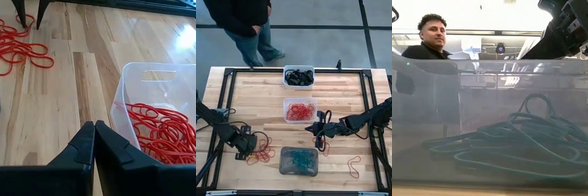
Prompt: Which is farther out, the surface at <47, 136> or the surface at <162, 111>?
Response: surface at <162, 111>

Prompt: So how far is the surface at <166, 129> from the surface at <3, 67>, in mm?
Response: 274

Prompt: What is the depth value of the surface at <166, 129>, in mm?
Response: 264

